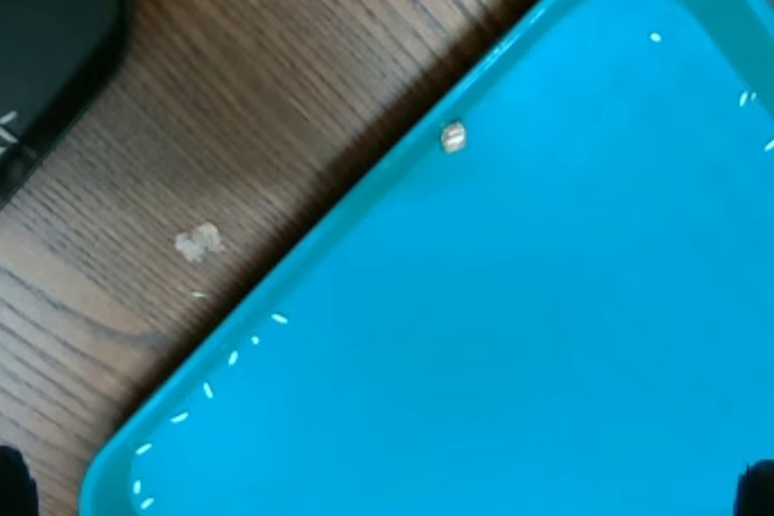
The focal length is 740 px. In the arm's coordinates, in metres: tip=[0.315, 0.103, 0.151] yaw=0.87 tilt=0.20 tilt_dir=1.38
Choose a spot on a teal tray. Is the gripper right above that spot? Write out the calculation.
Teal tray: pixel (614, 304)
Going straight down, the gripper lands at: (301, 163)
Gap right in the picture ≈ 0.116 m
Gap up in the picture ≈ -0.059 m
Picture right, in the arm's axes = (cos(yaw), sin(yaw)) = (cos(0.87), sin(0.87)) = (0.645, 0.764)
Picture up, in the arm's axes = (-sin(yaw), cos(yaw)) = (-0.764, 0.645)
Move = gap right × picture right + gap up × picture up = 0.116 × (0.645, 0.764) + (-0.059) × (-0.764, 0.645) = (0.120, 0.051) m
New position = tip + move = (0.315, 0.103) + (0.120, 0.051) = (0.435, 0.154) m
Length of the move = √(0.120² + 0.051²) = 0.130 m
Lined up (within 0.02 m)? 0.130 ≥ 0.02, so no
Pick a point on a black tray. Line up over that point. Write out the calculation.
Black tray: pixel (26, 35)
Going straight down, the gripper lands at: (301, 163)
Gap right in the picture ≈ -0.078 m
Gap up in the picture ≈ 0.043 m
Picture right, in the arm's axes = (cos(yaw), sin(yaw)) = (cos(0.87), sin(0.87)) = (0.645, 0.764)
Picture up, in the arm's axes = (-sin(yaw), cos(yaw)) = (-0.764, 0.645)
Move = gap right × picture right + gap up × picture up = -0.078 × (0.645, 0.764) + 0.043 × (-0.764, 0.645) = (-0.083, -0.032) m
New position = tip + move = (0.315, 0.103) + (-0.083, -0.032) = (0.232, 0.071) m
Length of the move = √((-0.083)² + (-0.032)²) = 0.089 m
Already lined up (within 0.02 m)? 0.089 ≥ 0.02, so no
